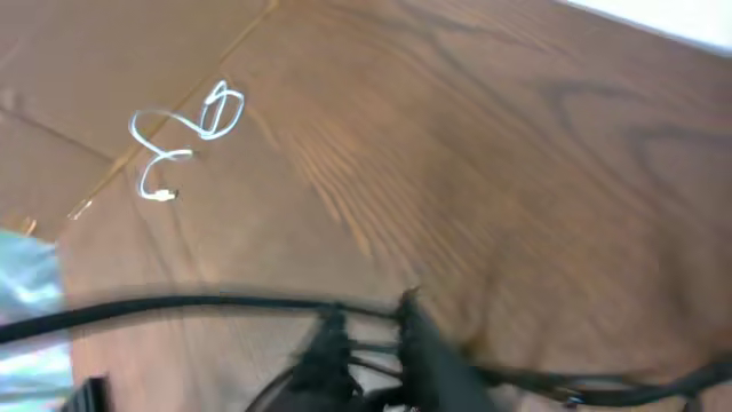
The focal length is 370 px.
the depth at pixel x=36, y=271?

75 centimetres

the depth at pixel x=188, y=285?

50 centimetres

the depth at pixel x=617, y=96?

34 centimetres

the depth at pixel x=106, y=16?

55 centimetres

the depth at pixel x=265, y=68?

61 centimetres

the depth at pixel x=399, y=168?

41 centimetres

